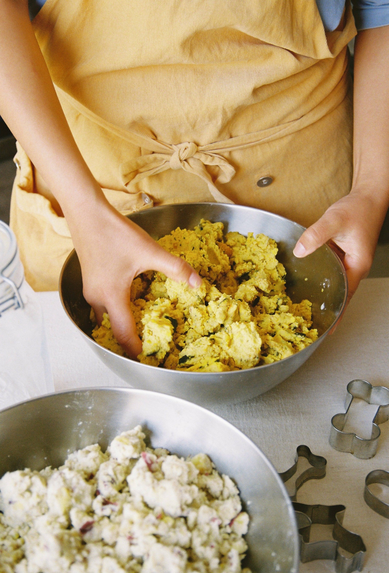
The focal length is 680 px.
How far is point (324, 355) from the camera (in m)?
0.751
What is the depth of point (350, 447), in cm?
64.7
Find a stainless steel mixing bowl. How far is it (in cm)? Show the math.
Pixel: (299, 285)
Opposite edges: (84, 335), (345, 274)
Size in the image = √((345 - 84)² + (335 - 274)²) = 268 px
Physical size ≈ 28.8 cm
Distance from the camera = focal length × physical size / size in the image = 680 × 28.8 / 268 = 73.1 cm
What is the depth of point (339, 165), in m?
0.911
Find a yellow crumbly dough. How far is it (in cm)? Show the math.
Pixel: (216, 307)
Opposite edges: (91, 317), (307, 300)
Size in the image = √((307 - 91)² + (317 - 300)²) = 217 px
Physical size ≈ 22.0 cm
Distance from the camera = focal length × physical size / size in the image = 680 × 22.0 / 217 = 68.9 cm
